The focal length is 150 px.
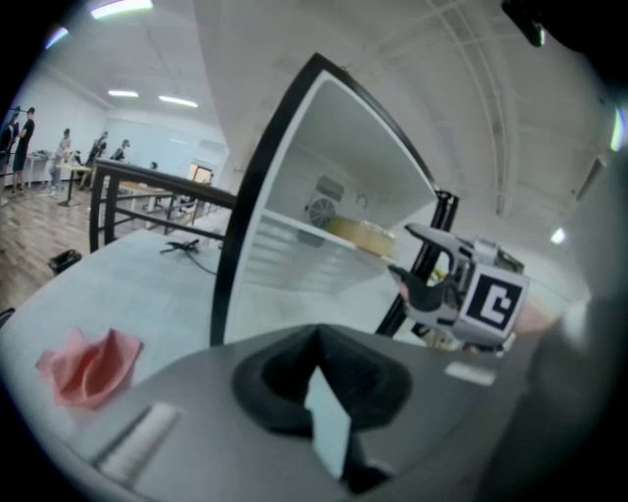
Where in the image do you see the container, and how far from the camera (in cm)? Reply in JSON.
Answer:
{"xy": [362, 234], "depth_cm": 25.4}

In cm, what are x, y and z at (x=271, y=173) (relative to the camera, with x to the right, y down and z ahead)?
(-4.3, -7.7, 13.3)

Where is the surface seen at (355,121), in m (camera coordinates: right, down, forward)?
(0.060, -0.191, 0.171)

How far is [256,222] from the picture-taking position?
0.145 meters

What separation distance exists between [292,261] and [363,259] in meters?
0.213

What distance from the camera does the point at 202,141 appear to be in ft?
10.198

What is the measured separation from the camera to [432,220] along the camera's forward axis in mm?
301

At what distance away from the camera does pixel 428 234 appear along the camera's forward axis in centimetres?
17.7

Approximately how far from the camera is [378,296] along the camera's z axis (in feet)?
1.218

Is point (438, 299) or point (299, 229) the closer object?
point (438, 299)

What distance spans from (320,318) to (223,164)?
16.417ft

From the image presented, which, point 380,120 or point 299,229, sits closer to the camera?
point 380,120

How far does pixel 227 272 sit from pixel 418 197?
0.417 meters

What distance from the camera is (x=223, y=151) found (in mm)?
3455

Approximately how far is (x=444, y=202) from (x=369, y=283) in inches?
11.42

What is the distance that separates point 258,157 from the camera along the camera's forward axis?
123 millimetres

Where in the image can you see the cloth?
(91, 366)

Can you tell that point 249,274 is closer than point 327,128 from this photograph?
No

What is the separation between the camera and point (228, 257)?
14.3 centimetres
